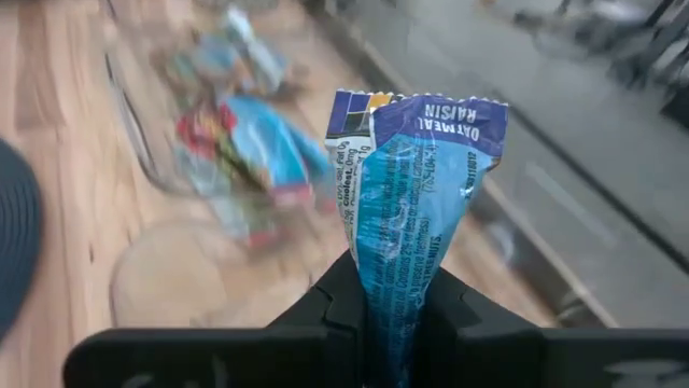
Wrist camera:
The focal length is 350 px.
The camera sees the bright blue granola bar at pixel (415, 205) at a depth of 71 millimetres.
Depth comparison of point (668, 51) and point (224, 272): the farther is point (668, 51).
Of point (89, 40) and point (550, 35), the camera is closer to point (89, 40).
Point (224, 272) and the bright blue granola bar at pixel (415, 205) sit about 230 millimetres from each other.
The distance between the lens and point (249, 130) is 298 millimetres.
